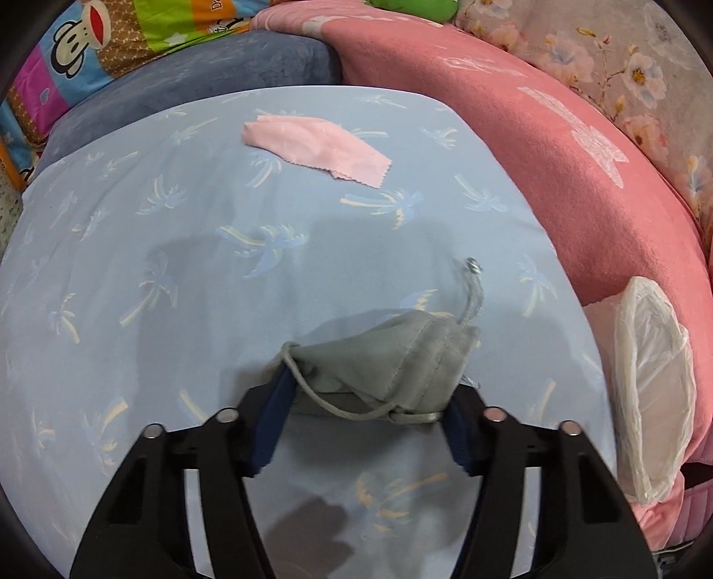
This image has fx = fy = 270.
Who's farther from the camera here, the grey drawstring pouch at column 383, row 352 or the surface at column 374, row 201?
the surface at column 374, row 201
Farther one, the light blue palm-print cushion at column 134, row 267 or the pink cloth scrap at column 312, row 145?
the pink cloth scrap
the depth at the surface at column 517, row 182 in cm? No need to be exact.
31 centimeters
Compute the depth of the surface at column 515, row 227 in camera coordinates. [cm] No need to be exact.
19 centimeters
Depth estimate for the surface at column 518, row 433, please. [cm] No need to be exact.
6 centimeters
